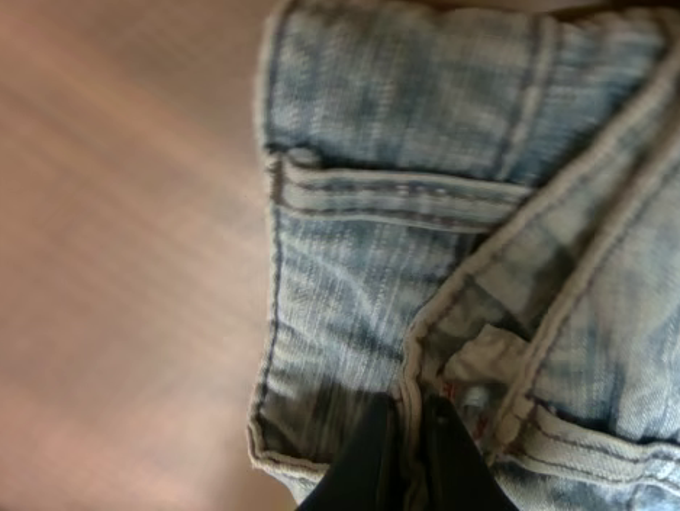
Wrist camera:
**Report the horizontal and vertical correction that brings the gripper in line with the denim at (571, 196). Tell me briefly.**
1.3 inches to the right and 1.6 inches up.

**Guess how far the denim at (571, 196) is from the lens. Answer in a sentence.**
Its depth is about 3.7 inches.

